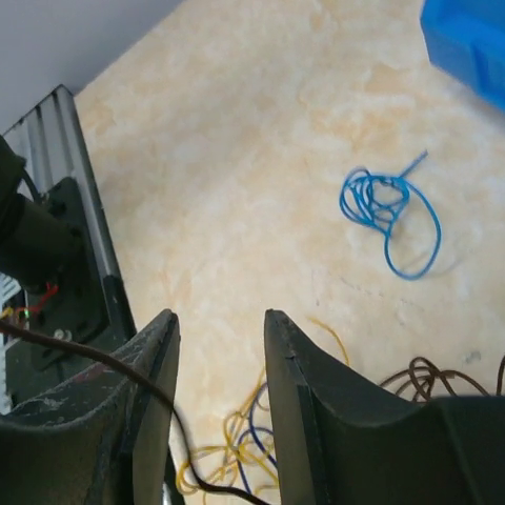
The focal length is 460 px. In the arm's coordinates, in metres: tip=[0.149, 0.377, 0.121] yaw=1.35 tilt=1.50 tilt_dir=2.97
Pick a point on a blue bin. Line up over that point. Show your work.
Blue bin: pixel (493, 41)
Spot straight below the gripper: (332, 407)
Error right in the picture ≈ 0.120 m
Error up in the picture ≈ 0.139 m
Picture right, in the arm's axes = (cos(yaw), sin(yaw)) = (cos(1.35), sin(1.35)) = (0.219, 0.976)
Picture up, in the arm's axes = (-sin(yaw), cos(yaw)) = (-0.976, 0.219)
Move = error right × picture right + error up × picture up = 0.120 × (0.219, 0.976) + 0.139 × (-0.976, 0.219) = (-0.109, 0.148) m
New position = tip + move = (0.149, 0.377) + (-0.109, 0.148) = (0.040, 0.525) m
Distance to move = √((-0.109)² + 0.148²) = 0.184 m
Already lined up (within 0.02 m)? 0.184 ≥ 0.02, so no
